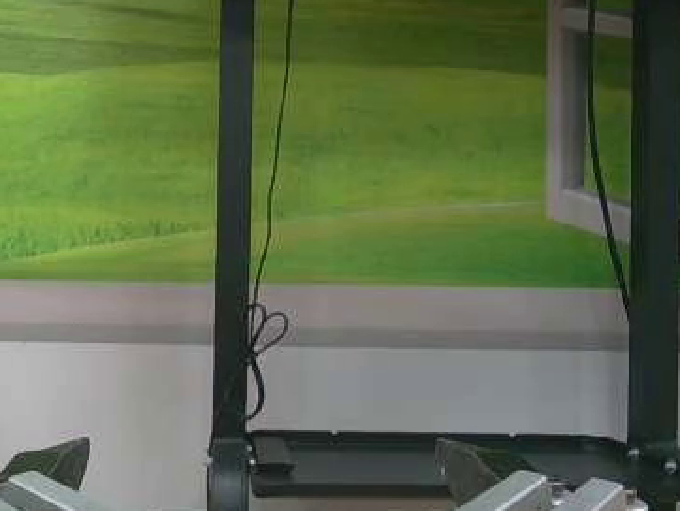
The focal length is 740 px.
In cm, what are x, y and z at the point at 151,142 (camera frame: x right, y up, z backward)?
(-25.4, 15.3, -97.6)

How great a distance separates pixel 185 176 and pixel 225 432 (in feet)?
1.17

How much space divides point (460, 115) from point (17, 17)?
617mm

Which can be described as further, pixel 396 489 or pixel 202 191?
pixel 202 191

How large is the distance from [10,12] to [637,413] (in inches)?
37.88

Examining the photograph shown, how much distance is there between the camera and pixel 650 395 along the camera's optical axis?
93.7 cm

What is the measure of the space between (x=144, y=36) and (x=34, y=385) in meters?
0.50

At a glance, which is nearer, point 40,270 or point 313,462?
point 313,462

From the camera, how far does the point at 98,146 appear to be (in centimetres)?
96.6

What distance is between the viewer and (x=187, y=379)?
0.97 meters

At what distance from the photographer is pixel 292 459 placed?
0.78 meters

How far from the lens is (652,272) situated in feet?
3.09

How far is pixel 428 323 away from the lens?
101.6 centimetres

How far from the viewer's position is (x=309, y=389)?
0.99 meters

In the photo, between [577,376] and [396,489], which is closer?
[396,489]

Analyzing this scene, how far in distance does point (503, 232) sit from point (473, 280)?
7.6 cm

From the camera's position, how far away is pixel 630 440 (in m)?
0.95

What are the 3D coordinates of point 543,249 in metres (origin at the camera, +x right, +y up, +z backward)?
(0.270, 0.006, -1.042)

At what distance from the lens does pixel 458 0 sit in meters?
1.04

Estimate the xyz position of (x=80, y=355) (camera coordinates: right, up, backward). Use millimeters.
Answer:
(-349, -135, -950)

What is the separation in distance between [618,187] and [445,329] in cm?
30.1
